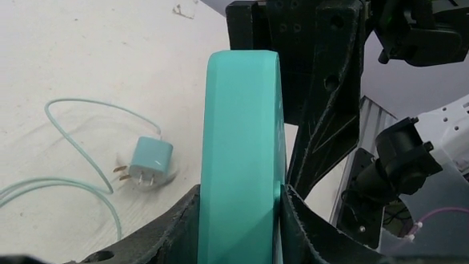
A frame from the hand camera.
The gap between the jaw tips and the teal socket block at column 150, row 163 is about 0.232 meters.
